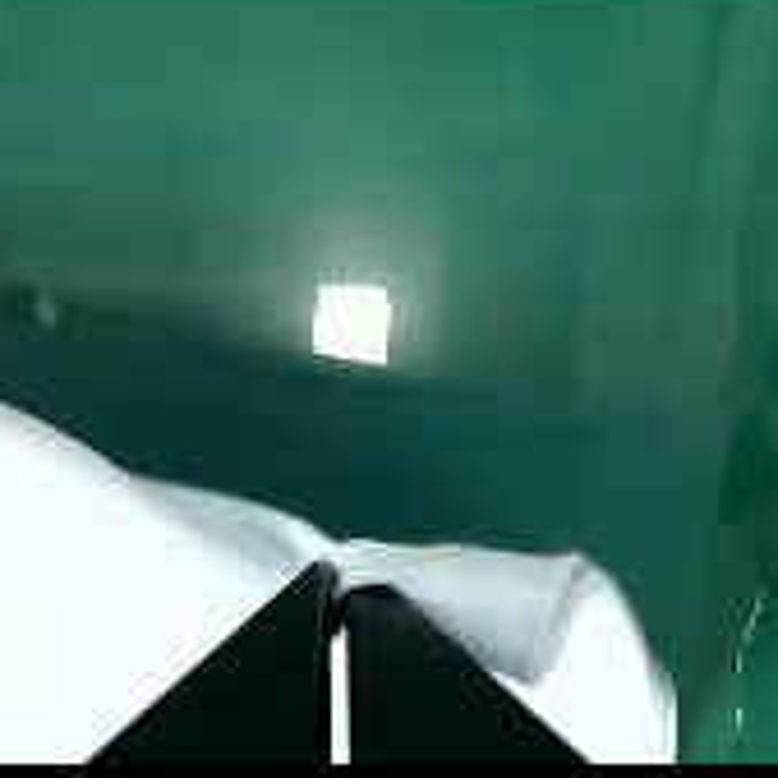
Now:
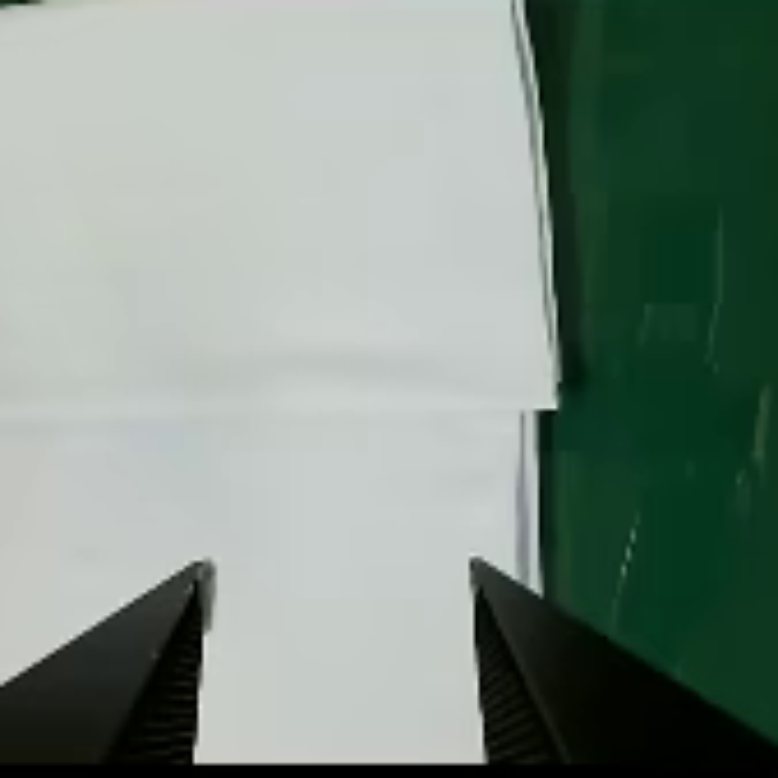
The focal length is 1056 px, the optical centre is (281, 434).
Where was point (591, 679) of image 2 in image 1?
on the gripper
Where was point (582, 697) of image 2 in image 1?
on the gripper
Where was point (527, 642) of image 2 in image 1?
on the gripper
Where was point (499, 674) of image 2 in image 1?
on the gripper
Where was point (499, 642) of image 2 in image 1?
on the gripper
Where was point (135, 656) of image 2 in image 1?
on the gripper
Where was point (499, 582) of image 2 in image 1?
on the gripper
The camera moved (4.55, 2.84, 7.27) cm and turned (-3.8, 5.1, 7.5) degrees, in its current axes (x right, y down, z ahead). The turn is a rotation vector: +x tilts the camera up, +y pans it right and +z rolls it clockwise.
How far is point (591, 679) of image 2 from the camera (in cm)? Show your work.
Same point in image 1: it moves with the camera, so can't triangulate
Depth by eye ≈ 12.1 cm
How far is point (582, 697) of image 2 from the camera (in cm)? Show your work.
Same point in image 1: it moves with the camera, so can't triangulate
Depth by eye ≈ 11.7 cm
